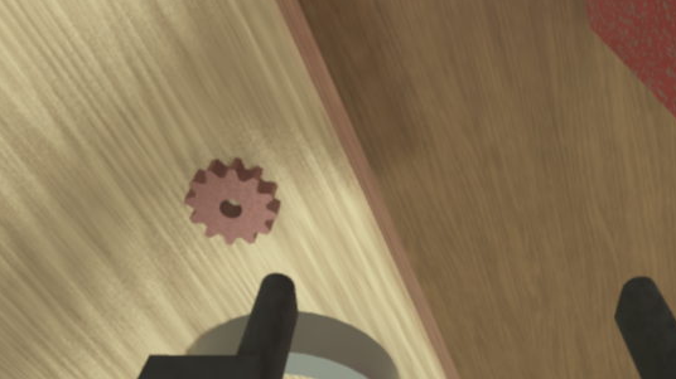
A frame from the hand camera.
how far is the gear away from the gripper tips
11.9 cm
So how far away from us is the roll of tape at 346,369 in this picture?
23.5 cm
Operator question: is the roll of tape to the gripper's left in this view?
Yep
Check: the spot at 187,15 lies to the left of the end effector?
Yep
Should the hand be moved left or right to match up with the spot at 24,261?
Left
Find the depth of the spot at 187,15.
17.7 cm
